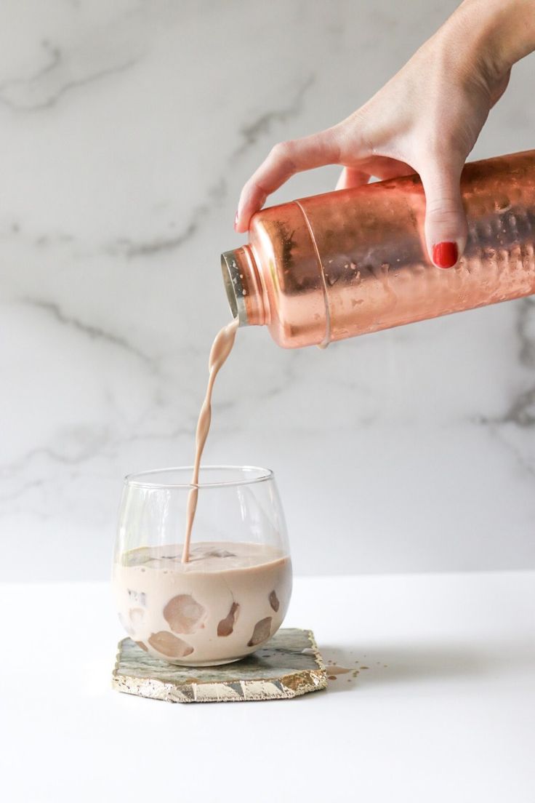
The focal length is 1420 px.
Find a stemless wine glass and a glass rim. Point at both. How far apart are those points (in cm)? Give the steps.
Stemless wine glass: pixel (212, 569), depth ≈ 71.3 cm
Glass rim: pixel (218, 484), depth ≈ 73.1 cm
Gap in the image plane ≈ 4.1 cm
Depth gap = 73.1 - 71.3 = 1.8 cm
Straight-line distance = √(gap in the image plane² + depth gap²) = √(4.1² + 1.8²) = 4.5 cm
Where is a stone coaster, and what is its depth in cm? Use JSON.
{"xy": [229, 679], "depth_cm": 71.0}
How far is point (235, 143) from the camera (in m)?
0.927
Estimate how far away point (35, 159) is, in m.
0.931
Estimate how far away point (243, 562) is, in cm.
72.2
